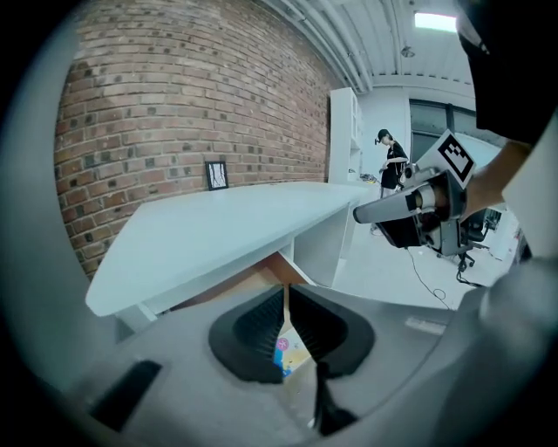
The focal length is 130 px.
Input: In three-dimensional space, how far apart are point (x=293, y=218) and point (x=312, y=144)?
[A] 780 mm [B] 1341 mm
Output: B
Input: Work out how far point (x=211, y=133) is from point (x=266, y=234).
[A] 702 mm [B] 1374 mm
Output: A
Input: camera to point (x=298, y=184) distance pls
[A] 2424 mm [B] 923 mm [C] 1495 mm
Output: B
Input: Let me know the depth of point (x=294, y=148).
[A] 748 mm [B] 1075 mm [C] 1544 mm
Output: B
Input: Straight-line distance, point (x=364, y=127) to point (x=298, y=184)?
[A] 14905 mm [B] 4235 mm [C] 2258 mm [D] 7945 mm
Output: C
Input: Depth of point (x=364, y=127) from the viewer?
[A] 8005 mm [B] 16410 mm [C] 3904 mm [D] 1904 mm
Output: D
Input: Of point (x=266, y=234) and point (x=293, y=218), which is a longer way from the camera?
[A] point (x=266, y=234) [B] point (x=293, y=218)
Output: B
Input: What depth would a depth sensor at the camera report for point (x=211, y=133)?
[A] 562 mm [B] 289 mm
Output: A
